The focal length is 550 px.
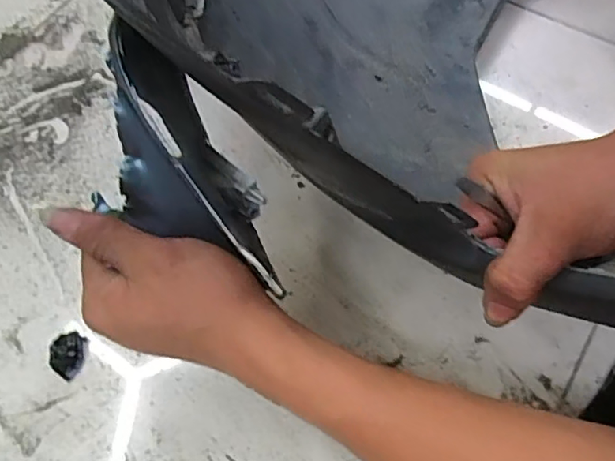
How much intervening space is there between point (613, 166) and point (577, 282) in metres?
0.055

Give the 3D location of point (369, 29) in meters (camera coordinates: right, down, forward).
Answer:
(0.058, -0.185, 0.509)

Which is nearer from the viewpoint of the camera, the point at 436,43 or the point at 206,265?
the point at 206,265

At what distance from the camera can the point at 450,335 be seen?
42.0 cm

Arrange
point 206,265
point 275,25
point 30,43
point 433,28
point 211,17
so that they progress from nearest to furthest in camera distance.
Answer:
point 206,265 → point 211,17 → point 275,25 → point 433,28 → point 30,43

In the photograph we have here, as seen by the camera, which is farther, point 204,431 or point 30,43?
point 30,43

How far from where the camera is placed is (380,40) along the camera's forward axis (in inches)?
19.72

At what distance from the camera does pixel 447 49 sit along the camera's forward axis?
0.486 meters

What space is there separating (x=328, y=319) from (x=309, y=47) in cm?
22.8

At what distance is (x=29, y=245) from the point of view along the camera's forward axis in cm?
48.5

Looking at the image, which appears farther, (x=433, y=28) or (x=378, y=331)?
(x=433, y=28)

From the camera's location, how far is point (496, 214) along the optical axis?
272 millimetres

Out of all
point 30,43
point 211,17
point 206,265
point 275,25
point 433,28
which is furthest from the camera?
point 30,43

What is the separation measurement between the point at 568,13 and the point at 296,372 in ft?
1.609

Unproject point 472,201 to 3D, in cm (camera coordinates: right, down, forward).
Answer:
(8.3, -1.4, 27.2)

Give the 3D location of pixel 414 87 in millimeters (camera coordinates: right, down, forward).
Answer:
(91, -122, 467)

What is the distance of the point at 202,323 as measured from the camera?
10.86 inches

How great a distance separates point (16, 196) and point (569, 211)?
45.7 centimetres

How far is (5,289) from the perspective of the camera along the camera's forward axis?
1.539ft

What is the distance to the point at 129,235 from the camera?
0.288m

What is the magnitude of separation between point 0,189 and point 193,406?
268 mm

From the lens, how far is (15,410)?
16.74 inches

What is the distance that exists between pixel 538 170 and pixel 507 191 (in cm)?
1.7
